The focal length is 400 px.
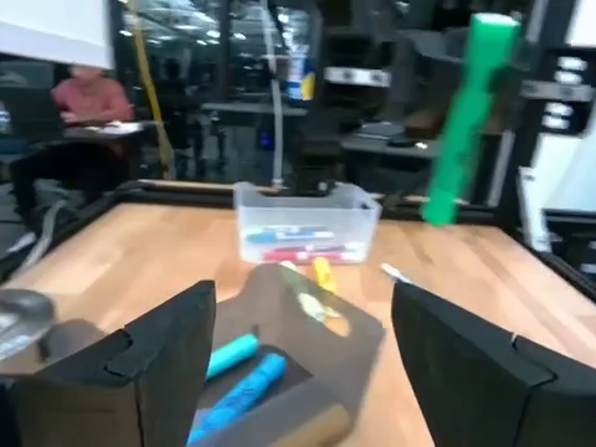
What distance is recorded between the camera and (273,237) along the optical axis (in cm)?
54.0

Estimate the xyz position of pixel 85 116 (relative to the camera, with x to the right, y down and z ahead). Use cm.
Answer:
(-119.9, -60.4, 216.5)

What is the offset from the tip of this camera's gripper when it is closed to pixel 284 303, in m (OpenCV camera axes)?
(-0.014, 0.052, 0.254)

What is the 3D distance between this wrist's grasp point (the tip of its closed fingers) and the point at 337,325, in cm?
21.8

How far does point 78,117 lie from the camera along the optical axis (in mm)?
2115

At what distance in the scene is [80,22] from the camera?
0.25m

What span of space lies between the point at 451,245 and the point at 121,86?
220.4 centimetres

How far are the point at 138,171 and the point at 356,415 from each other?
83.47 inches

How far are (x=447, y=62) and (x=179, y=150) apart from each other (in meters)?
3.38

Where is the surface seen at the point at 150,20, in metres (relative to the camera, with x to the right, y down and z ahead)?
(-1.194, -1.644, 3.161)

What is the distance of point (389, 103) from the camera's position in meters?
0.31

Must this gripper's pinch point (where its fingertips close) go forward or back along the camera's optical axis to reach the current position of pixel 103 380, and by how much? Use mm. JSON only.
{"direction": "back", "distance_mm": 56}

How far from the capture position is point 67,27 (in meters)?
0.24

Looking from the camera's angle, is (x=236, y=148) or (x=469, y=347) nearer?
(x=469, y=347)

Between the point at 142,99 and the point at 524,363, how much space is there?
277.9 cm

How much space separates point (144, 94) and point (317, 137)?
221.8 cm

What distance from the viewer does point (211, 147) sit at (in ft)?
11.22

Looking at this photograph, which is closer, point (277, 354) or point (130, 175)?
point (277, 354)

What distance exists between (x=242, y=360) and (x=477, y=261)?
0.40 meters

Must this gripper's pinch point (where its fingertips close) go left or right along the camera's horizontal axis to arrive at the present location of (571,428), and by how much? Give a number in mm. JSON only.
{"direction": "right", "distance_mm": 35}

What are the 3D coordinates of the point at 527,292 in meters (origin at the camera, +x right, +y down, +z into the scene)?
(0.284, 0.086, 0.521)

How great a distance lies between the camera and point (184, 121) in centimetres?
331.3

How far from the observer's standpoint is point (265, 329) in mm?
374

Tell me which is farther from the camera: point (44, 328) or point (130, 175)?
point (130, 175)

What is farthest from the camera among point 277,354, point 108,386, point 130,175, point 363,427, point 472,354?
point 130,175

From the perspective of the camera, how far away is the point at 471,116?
0.24 m

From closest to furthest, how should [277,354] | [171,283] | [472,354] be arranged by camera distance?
[472,354] → [277,354] → [171,283]
